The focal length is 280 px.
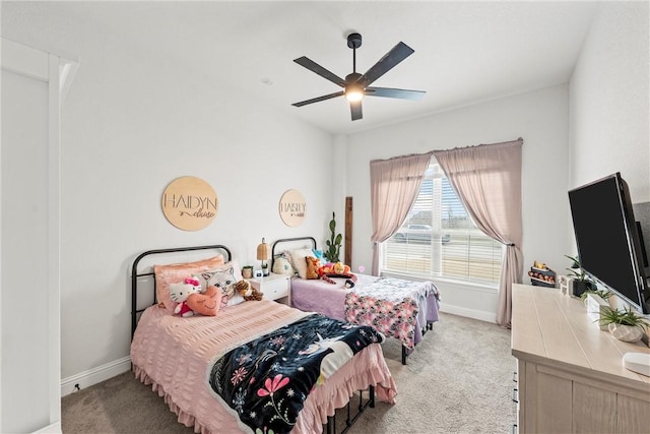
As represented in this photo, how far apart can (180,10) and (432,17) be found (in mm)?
1917

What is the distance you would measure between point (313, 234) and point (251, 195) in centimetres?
139

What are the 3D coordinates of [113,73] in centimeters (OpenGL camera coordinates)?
(-184, 124, -239)

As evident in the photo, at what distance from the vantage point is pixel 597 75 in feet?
6.60

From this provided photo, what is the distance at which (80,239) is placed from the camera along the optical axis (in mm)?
2197

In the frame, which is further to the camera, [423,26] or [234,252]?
[234,252]

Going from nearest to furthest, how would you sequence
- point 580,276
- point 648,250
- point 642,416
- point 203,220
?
point 642,416
point 648,250
point 580,276
point 203,220

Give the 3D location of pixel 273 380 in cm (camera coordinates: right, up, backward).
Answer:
(-26, -83, -139)

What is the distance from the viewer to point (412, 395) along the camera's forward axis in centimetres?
216

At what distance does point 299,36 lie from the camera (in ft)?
7.69

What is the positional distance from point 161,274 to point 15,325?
2.04m

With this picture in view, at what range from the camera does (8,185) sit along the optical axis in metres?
0.62

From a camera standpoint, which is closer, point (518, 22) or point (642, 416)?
point (642, 416)

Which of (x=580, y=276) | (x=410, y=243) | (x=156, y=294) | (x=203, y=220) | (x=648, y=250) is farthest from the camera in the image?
(x=410, y=243)

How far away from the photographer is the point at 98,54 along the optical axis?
90.1 inches

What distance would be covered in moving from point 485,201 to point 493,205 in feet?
0.32

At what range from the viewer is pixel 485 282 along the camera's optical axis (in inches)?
147

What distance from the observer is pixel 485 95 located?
11.3 feet

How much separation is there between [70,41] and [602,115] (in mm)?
3975

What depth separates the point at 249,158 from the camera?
138 inches

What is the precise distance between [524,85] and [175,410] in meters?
4.57

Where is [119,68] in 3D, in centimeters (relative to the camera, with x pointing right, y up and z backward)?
(-181, 131, -242)

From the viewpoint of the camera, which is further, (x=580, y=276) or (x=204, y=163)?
(x=204, y=163)
